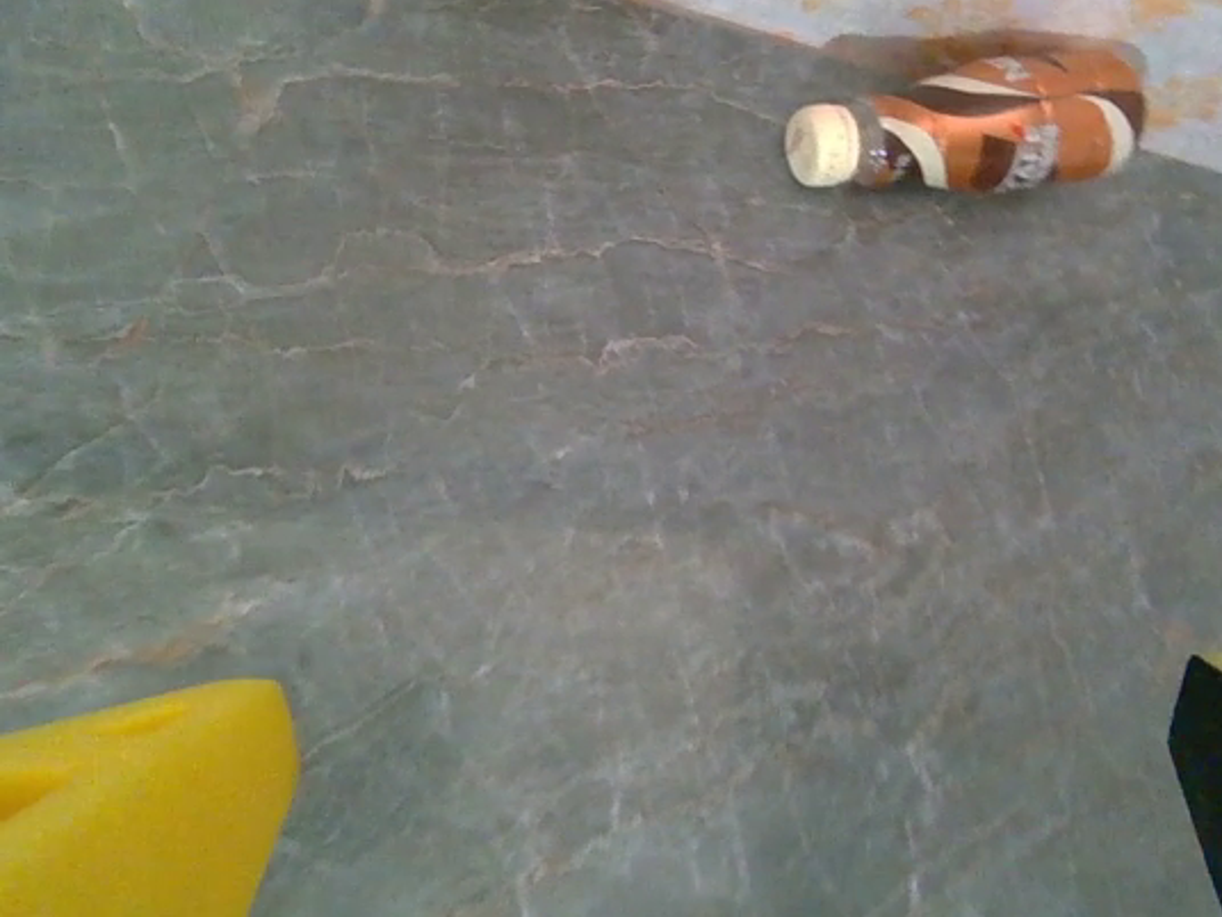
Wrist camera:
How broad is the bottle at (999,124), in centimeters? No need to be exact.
5 cm
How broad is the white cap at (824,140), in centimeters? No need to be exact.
3 cm
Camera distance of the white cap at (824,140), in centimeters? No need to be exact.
35 cm
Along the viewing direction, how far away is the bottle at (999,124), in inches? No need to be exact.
15 in
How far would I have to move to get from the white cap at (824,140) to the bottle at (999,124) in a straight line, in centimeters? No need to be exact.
8 cm
